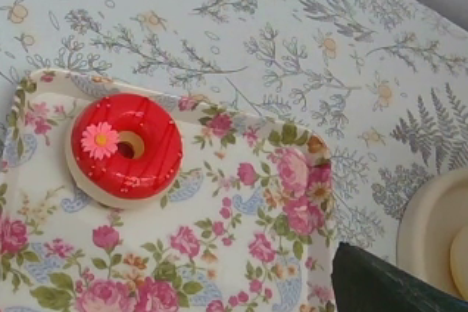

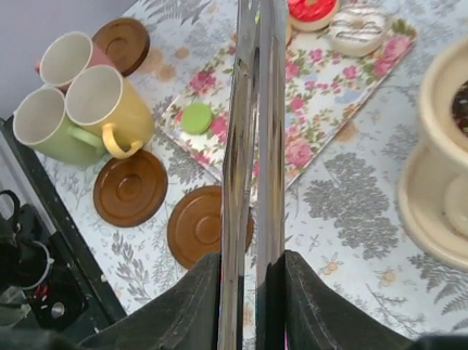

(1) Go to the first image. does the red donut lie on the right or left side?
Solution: Left
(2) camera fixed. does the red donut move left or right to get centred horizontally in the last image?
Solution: Left
